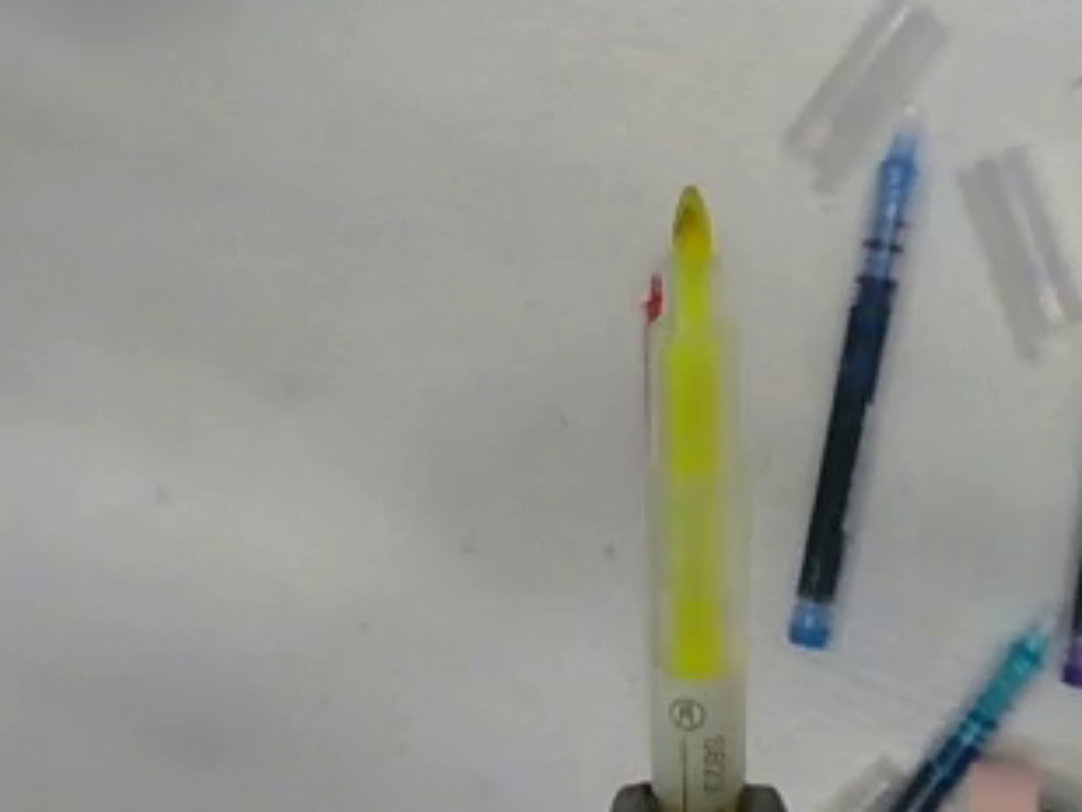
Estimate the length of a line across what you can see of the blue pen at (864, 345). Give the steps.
Actual span: about 11.8 cm
Opposite edges: (806, 646), (907, 124)
Span in pixels = sqrt((907 - 806)^2 + (646 - 124)^2) = 532 px
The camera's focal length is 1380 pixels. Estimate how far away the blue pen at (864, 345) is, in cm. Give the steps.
Depth = focal length * actual span / span in pixels = 1380 * 11.8 / 532 = 30.6 cm
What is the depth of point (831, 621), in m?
0.323
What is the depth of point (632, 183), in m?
0.316
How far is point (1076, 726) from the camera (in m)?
0.316
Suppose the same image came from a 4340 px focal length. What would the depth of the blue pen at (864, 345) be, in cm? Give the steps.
Depth = focal length * actual span / span in pixels = 4340 * 11.8 / 532 = 96.3 cm
